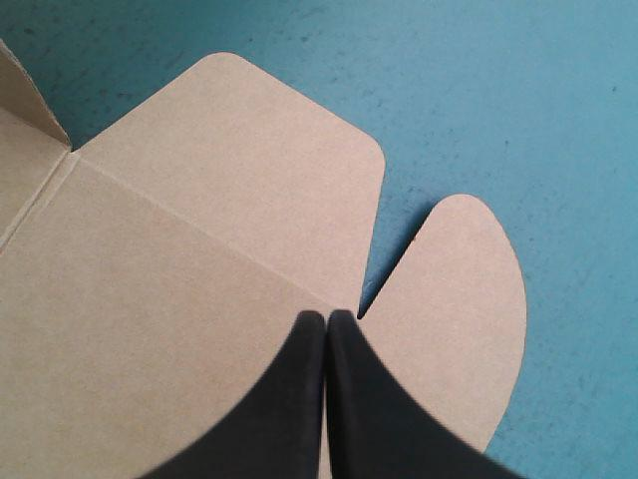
- I'd like to know the distance between the surface at (x=35, y=262) and the notch seen at (x=362, y=309). Roughly is fine. Reply in plain English.
- 18 cm
- Where along the depth axis is the notch seen at (x=362, y=309), counting from the camera? Roughly is fine. Reply in plain English.
- I'd estimate 29 cm.
- How far is the surface at (x=35, y=262) from where the picture was taken? Roughly is fine. Reply in plain English.
- 26 cm or so.
- what is distance of the surface at (x=535, y=296) to the camera
Roughly is fine. Reply in plain English.
- Its depth is about 30 cm.
